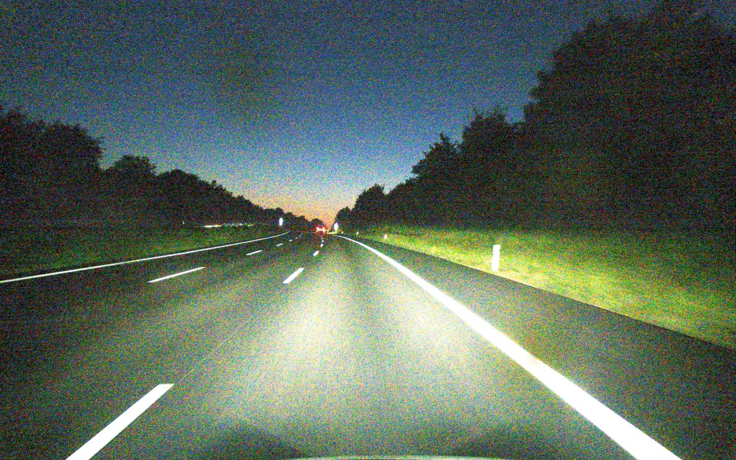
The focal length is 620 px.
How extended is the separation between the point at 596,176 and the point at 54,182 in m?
69.6

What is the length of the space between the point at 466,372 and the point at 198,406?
282 cm

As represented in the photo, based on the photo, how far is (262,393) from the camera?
584 centimetres

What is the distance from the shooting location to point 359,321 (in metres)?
10.4

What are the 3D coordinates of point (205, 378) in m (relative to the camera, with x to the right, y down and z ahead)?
(-1.73, 1.49, 6.36)

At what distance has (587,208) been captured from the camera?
2457 cm

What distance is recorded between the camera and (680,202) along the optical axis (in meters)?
17.2

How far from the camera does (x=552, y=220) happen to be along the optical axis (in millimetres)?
29625

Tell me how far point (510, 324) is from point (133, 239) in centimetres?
2582

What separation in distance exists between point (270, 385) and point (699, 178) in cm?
1309

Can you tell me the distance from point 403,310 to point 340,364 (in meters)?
4.82

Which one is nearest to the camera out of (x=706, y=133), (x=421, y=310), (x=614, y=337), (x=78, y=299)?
(x=614, y=337)

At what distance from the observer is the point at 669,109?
19.1 metres

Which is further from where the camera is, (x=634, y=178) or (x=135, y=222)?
(x=135, y=222)

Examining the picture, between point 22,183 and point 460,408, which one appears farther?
point 22,183

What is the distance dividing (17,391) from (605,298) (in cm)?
1181

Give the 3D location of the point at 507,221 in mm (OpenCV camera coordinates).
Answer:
(7931, -257, 36842)

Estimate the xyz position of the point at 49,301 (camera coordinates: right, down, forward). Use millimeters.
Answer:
(-6674, 1468, 12724)

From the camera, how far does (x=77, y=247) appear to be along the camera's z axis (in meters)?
25.7

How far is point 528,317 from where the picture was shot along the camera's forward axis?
11.0 meters

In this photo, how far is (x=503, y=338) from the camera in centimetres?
879

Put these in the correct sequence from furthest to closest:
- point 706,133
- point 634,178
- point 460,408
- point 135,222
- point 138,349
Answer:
point 135,222 → point 634,178 → point 706,133 → point 138,349 → point 460,408

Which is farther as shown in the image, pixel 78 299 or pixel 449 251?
pixel 449 251
